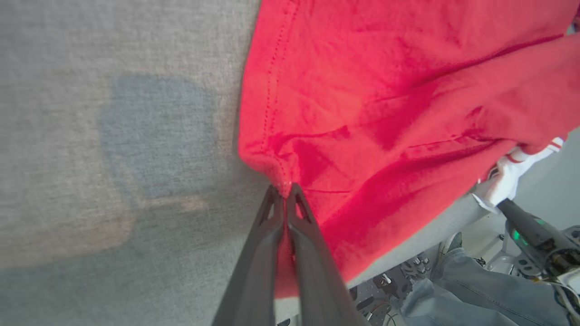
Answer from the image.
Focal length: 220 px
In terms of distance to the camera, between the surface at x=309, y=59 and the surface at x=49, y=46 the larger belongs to the surface at x=309, y=59.
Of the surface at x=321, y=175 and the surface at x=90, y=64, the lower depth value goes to the surface at x=90, y=64.
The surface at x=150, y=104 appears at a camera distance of 92 millimeters.
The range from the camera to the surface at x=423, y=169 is 169 millimeters.
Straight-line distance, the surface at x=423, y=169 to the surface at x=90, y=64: 202 millimeters.
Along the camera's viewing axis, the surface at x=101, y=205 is 92 millimeters out.
